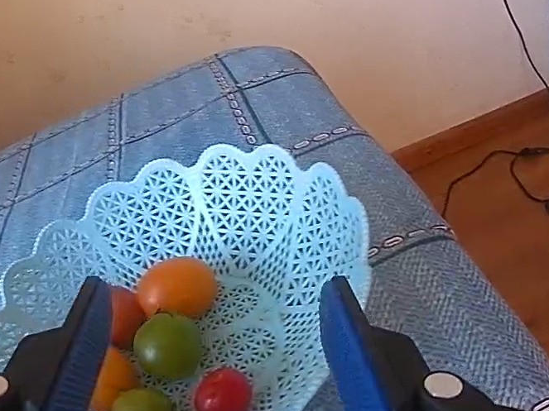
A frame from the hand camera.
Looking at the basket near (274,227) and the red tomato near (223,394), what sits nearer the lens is the red tomato.
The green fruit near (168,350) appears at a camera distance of 233 millimetres.
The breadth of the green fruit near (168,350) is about 34 millimetres.
